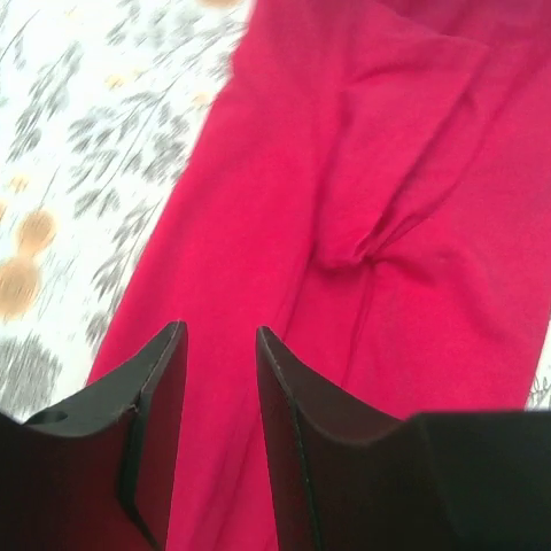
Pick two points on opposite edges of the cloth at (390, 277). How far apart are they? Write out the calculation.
Physical size ~ 22.1 cm
Endpoints: (157, 224), (548, 314)
Size in the image = sqrt((548 - 157)**2 + (314 - 224)**2) = 401 px
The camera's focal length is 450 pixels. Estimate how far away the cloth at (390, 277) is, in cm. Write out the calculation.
Depth = focal length * physical size / size in the image = 450 * 22.1 / 401 = 24.8 cm
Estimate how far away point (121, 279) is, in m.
0.28
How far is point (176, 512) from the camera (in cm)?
24.1
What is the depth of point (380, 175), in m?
0.24
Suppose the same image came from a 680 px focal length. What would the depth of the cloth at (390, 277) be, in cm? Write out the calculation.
Depth = focal length * physical size / size in the image = 680 * 22.1 / 401 = 37.5 cm
